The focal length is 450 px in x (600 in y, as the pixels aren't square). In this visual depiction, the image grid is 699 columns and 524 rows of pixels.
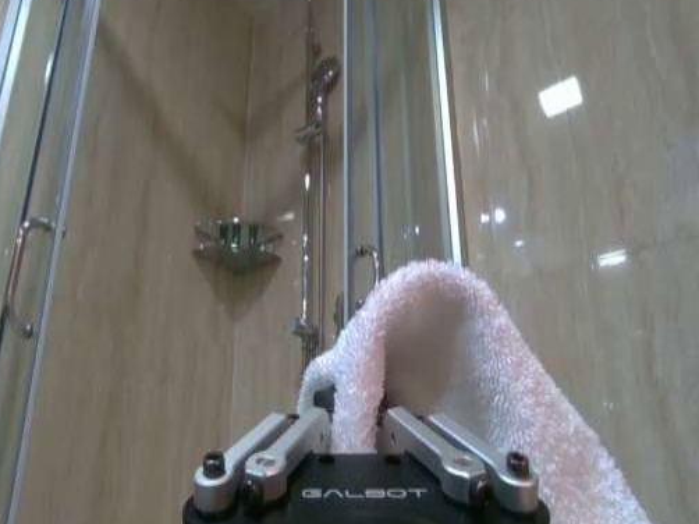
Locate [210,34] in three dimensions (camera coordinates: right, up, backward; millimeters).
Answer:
(-571, 700, -1819)

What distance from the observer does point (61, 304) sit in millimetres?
1127

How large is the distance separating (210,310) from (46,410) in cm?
59.9

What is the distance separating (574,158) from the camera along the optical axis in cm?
113.2

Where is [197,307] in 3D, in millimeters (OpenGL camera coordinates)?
(-530, -117, -1539)

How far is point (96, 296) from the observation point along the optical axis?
1.251m

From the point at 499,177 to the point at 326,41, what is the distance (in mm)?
840

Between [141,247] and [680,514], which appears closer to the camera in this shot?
[680,514]

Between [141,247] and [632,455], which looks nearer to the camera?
[632,455]

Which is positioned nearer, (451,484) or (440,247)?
(451,484)

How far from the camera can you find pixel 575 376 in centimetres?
102.7

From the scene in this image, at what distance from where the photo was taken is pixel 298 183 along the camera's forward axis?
5.423 ft

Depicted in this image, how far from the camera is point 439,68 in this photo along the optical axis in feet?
4.479

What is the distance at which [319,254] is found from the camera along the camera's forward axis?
1519 mm

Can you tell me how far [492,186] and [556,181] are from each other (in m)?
0.157

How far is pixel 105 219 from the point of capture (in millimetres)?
1308

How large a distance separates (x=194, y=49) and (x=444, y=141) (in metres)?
1.040
